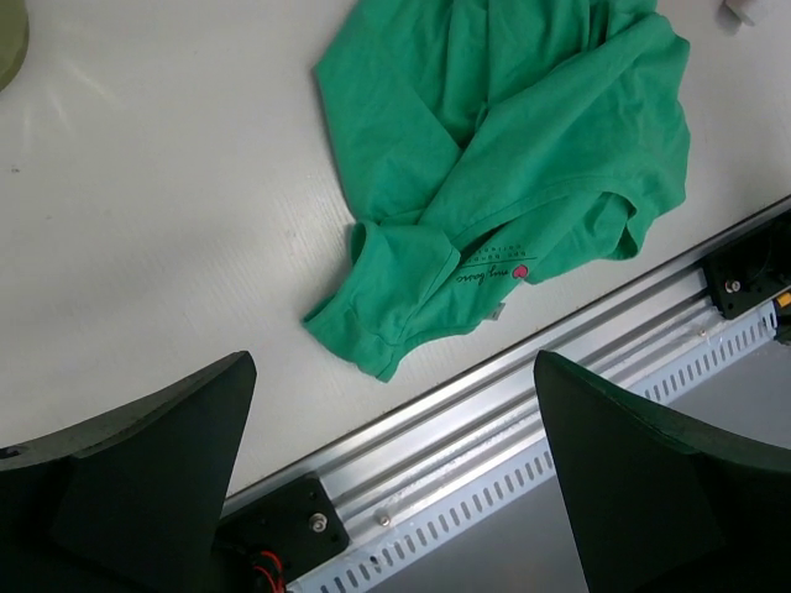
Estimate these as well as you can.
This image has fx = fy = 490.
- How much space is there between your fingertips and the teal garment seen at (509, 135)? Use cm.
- 24.8 cm
